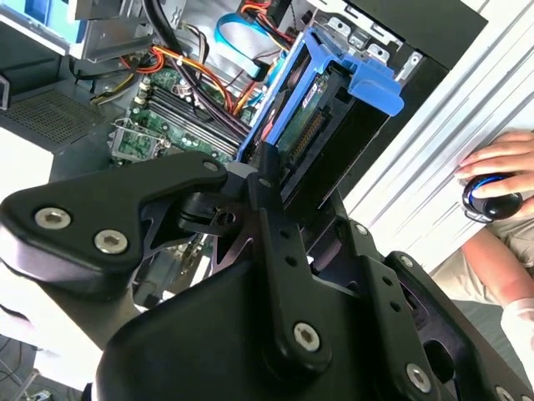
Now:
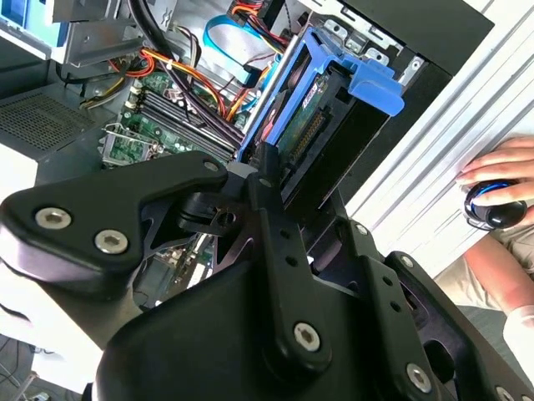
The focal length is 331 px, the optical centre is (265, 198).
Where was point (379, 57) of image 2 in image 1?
[380, 52]
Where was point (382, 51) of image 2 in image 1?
[383, 47]
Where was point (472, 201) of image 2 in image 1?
[470, 194]
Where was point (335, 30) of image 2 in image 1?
[339, 27]
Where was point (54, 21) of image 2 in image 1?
[76, 18]
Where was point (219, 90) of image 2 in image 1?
[225, 86]
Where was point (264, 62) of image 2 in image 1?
[269, 58]
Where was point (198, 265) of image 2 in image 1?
[204, 257]
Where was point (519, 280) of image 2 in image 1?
[516, 274]
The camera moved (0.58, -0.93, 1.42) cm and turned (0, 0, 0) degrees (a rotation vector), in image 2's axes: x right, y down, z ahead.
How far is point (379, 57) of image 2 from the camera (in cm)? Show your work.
Match in image 1: (380, 52)
Lens distortion: small
Corrected for the turn = (380, 52) rotated by (0, 0, 0) degrees = (380, 52)
Shift in y = 52 - 57 = -5 px, too small to triangulate
Estimated depth ≈ 23.0 cm
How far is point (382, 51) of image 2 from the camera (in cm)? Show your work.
Match in image 1: (383, 47)
Lens distortion: small
Corrected for the turn = (383, 47) rotated by (0, 0, 0) degrees = (383, 47)
Shift in y = 47 - 51 = -4 px, too small to triangulate
Estimated depth ≈ 22.5 cm
